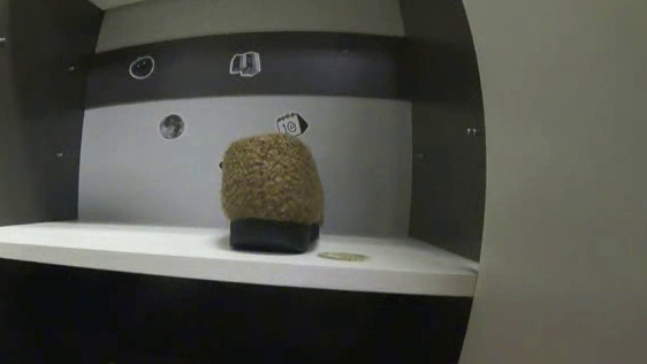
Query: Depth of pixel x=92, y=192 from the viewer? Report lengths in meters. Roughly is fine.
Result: 0.48
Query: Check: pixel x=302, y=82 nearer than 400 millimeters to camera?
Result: No.
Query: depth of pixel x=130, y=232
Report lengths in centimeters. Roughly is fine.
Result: 32
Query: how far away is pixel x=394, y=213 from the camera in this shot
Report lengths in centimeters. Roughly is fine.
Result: 47
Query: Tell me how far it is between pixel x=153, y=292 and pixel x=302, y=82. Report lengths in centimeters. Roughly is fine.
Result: 39
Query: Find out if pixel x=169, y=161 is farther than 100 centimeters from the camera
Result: No.
